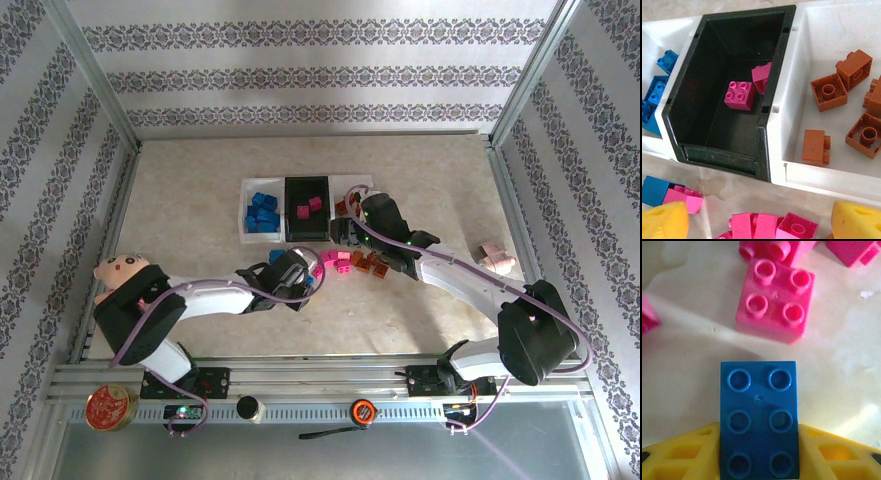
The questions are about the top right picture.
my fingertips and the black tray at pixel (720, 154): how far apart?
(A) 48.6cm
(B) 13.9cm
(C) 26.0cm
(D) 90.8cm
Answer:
B
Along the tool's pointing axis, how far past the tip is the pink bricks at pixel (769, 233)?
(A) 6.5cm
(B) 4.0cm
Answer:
A
